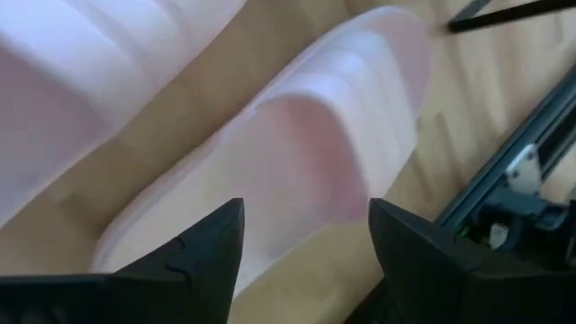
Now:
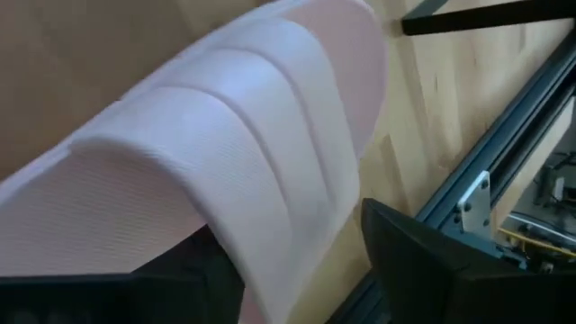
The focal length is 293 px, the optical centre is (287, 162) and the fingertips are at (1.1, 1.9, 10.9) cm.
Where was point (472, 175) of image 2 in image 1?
[518, 147]
